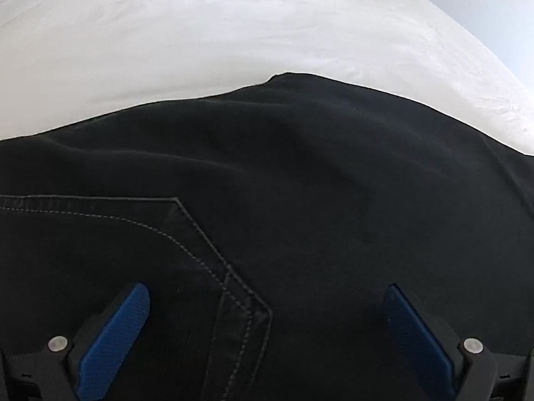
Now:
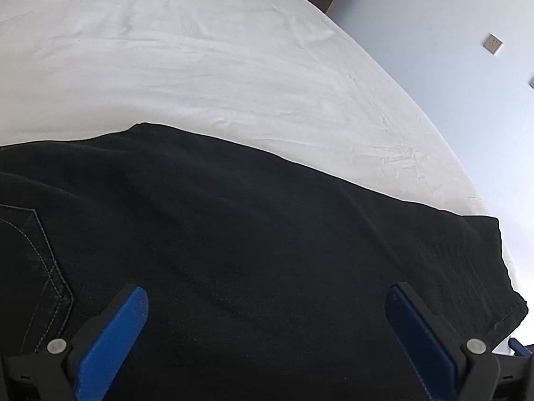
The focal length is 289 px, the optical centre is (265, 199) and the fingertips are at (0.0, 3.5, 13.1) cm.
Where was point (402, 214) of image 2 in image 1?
[526, 167]
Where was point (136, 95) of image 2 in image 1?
[248, 47]
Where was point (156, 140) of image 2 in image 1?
[314, 91]
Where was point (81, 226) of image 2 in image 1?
[256, 207]
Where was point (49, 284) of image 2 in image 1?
[227, 299]
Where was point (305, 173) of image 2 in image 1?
[456, 125]
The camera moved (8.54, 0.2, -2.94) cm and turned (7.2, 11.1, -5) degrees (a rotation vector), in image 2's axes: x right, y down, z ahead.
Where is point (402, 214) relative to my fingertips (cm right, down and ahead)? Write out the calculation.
Same point in image 1: (526, 167)
Lens distortion: too large to triangulate
Estimated depth ≈ 29.7 cm
Right of the camera ≈ 15.3 cm
Down from the camera ≈ 1.6 cm
From the fingertips = (right, down, depth) − fingertips = (15.3, 1.6, 29.7) − (0.0, 3.5, 13.1) = (15.3, -1.9, 16.6) cm
Would closing now pinch that exact spot? no
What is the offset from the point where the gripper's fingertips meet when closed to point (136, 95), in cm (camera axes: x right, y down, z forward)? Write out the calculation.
Same point in image 1: (248, 47)
Lens distortion: too large to triangulate
Estimated depth ≈ 26.5 cm
Right of the camera ≈ -13.5 cm
Down from the camera ≈ -10.8 cm
From the fingertips = (right, down, depth) − fingertips = (-13.5, -10.8, 26.5) − (0.0, 3.5, 13.1) = (-13.5, -14.3, 13.4) cm
Would closing now pinch that exact spot? no
